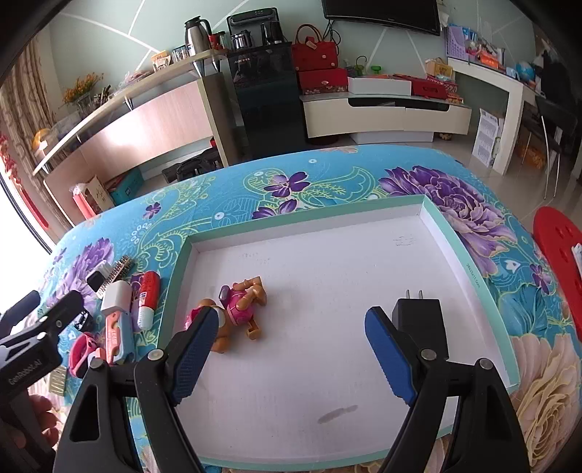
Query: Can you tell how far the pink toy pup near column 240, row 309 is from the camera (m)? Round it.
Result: 0.17 meters
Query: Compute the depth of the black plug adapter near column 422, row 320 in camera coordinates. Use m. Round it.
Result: 0.14 meters
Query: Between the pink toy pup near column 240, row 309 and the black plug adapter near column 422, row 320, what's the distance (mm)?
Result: 144 millimeters
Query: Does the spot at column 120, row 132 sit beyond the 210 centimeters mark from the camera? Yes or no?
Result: no
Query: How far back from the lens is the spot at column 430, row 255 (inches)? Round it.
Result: 8 inches
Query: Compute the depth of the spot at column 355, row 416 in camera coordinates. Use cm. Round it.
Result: 13 centimeters
